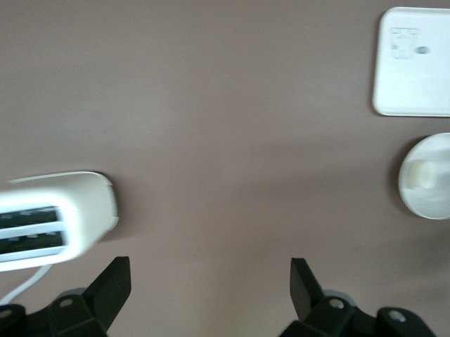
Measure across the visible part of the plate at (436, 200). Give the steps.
Real span ≈ 18.1 cm
Opposite edges: (424, 139), (424, 217)
Span in pixels = 217 - 139 = 78 px
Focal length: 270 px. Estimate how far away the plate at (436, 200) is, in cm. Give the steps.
Depth = focal length · real span / span in pixels = 270 · 18.1 / 78 = 62.7 cm
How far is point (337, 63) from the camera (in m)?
0.578
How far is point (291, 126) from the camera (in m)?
0.592
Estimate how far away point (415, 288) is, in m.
0.678
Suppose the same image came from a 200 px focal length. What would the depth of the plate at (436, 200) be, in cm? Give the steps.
Depth = focal length · real span / span in pixels = 200 · 18.1 / 78 = 46.4 cm
